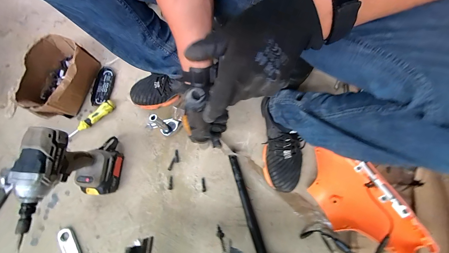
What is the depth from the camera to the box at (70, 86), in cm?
60.3
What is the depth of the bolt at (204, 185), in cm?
56.5
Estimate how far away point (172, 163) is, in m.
0.571
